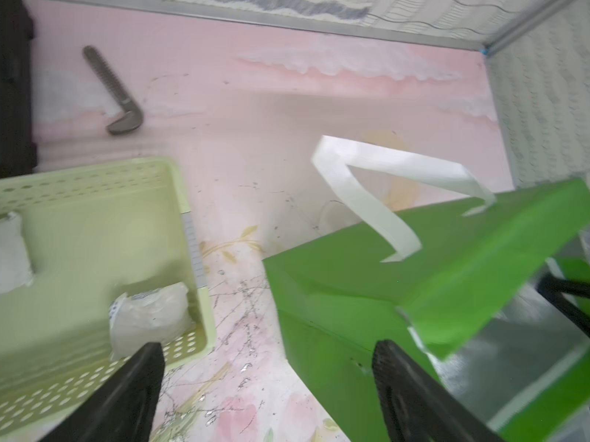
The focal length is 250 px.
### Between the point at (192, 126) and the pale green perforated plastic basket at pixel (52, 186), which is nearer the lens?
pale green perforated plastic basket at pixel (52, 186)

### delta depth the point at (49, 35) vs the point at (120, 374) (cm)? Just the number.
23.1

### Say the depth of the point at (107, 364). (in cm) Just the number.
28.0

### how far is it the point at (107, 364) to the pale green perforated plastic basket at pixel (52, 186)
(in cm) Just the number.
20.7

